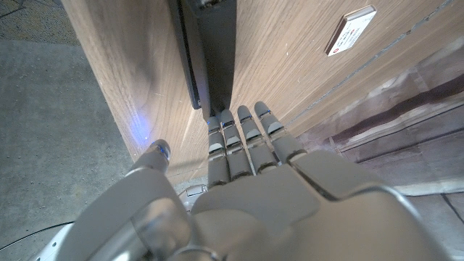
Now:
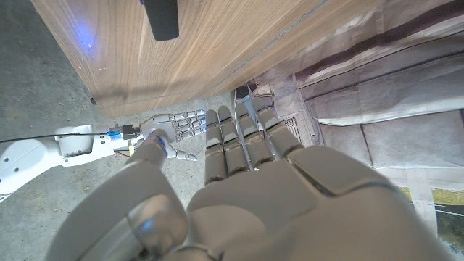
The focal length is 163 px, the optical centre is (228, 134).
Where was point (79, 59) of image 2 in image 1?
[136, 148]
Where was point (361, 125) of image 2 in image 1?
[443, 196]
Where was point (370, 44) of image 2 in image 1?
[416, 102]
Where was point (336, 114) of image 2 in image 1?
[399, 181]
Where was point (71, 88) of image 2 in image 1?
[123, 165]
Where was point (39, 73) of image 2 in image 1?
[103, 155]
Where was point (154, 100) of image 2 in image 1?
[190, 173]
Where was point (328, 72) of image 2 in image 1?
[372, 134]
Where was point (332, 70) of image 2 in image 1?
[377, 131]
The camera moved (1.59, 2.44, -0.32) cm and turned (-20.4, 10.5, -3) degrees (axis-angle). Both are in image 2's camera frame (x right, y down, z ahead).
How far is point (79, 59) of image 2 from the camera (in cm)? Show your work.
Match in image 1: (136, 148)
Lens distortion: small, but non-square pixels can throw off triangulation
Depth ~ 28.2 cm
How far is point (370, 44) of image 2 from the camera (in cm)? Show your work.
Match in image 1: (416, 102)
Lens distortion: small, but non-square pixels can throw off triangulation
Depth ~ 48.7 cm
